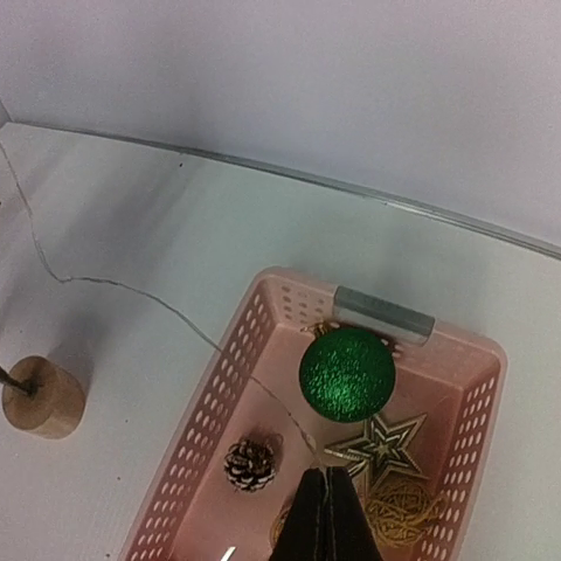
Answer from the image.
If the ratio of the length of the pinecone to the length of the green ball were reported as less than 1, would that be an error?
No
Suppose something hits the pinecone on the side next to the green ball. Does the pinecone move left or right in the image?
Left
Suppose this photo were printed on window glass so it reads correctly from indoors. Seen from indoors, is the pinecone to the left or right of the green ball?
Left
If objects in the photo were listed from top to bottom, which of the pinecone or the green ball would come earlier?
The green ball
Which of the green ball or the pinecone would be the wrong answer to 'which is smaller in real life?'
The green ball
